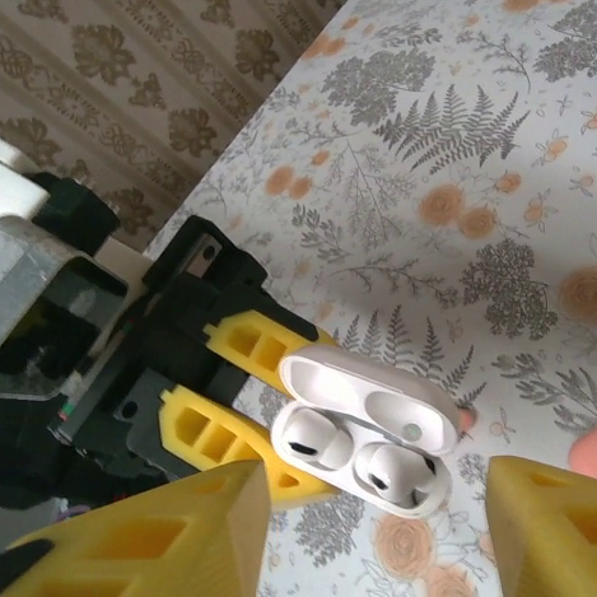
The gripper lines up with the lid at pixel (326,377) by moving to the left.
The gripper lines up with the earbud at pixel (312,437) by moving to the left.
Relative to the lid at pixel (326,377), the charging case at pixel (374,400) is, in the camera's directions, 15 mm right, 6 mm down and 5 mm back.
